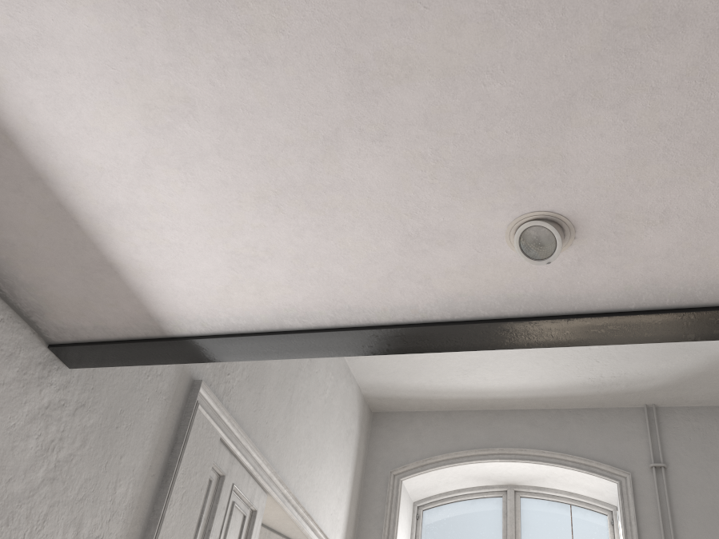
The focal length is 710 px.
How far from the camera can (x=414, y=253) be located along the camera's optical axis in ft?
6.62

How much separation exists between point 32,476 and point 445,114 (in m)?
2.00

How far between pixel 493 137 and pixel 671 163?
0.42 metres

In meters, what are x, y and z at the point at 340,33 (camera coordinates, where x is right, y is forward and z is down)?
(-0.04, 1.52, -0.50)

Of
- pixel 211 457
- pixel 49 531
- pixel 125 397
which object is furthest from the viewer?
pixel 211 457

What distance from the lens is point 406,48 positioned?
1.53m

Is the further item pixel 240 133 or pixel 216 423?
pixel 216 423

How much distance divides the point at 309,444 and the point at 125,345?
9.32ft

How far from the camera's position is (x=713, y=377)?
566 cm

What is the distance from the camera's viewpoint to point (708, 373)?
5.62 m

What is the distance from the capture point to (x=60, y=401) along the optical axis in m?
2.72

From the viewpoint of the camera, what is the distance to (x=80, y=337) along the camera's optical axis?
8.57ft

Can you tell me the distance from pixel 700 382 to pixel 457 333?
4.29 metres

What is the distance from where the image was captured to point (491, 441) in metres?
6.27

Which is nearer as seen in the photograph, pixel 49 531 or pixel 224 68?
pixel 224 68

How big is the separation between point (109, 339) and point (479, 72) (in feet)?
5.64

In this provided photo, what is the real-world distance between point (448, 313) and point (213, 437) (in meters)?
2.10

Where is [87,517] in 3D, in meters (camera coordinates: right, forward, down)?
(-1.10, 2.81, 1.00)

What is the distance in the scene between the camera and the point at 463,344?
2301 millimetres

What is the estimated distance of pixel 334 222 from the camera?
1965mm

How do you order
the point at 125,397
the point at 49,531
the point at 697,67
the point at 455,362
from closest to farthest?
the point at 697,67, the point at 49,531, the point at 125,397, the point at 455,362

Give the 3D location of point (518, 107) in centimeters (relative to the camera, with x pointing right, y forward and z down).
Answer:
(36, 160, -36)

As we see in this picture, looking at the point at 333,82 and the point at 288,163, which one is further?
the point at 288,163
